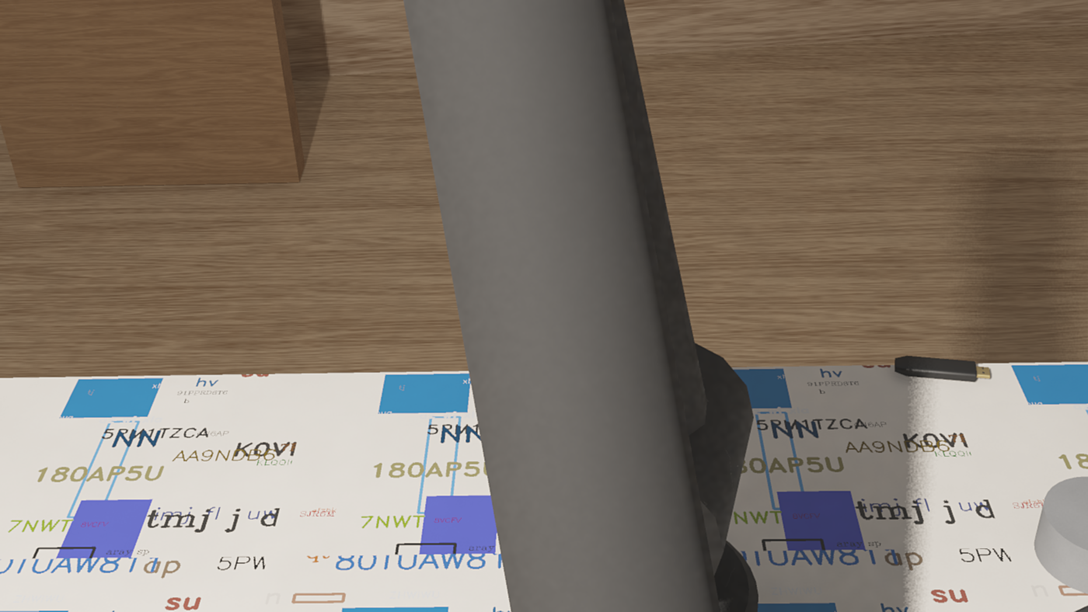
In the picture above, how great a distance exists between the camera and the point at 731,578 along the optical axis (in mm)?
536

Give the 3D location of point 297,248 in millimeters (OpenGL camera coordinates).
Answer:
(-474, 110, -2563)

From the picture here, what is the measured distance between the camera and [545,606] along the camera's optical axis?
323 mm

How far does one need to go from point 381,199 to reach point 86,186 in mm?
633

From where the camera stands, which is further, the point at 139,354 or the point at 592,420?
the point at 139,354

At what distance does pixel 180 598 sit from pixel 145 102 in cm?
225.1

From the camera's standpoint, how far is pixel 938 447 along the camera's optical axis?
65.0cm

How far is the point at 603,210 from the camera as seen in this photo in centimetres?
32.3

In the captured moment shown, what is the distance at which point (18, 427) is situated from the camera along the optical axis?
68.4cm

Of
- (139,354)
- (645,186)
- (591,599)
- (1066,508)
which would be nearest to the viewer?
(591,599)

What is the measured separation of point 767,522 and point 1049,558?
122mm

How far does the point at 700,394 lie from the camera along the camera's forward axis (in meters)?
0.473

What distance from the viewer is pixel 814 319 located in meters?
2.320

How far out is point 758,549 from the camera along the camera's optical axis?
23.51 inches

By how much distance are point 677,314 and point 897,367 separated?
0.284m

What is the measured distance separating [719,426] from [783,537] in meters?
0.142

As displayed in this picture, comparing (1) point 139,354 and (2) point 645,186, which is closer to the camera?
(2) point 645,186

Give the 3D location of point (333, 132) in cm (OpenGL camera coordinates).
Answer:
(-46.8, 38.6, -296.4)

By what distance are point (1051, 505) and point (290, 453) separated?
0.356 metres

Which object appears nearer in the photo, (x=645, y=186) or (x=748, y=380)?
(x=645, y=186)

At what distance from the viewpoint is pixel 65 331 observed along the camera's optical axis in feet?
7.735

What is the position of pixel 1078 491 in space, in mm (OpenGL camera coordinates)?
(235, -82, -588)

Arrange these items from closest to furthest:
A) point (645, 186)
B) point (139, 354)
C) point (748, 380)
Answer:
point (645, 186), point (748, 380), point (139, 354)
